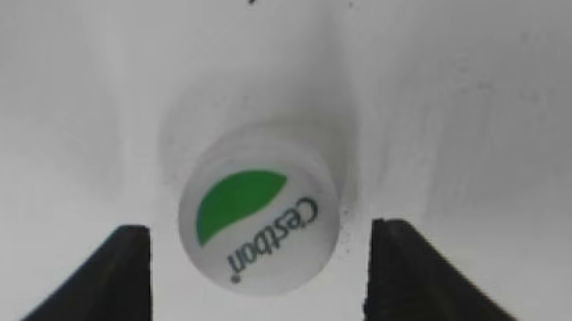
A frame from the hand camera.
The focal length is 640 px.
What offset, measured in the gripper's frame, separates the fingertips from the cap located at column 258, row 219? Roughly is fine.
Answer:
left: 0 cm, up: 1 cm, back: 0 cm
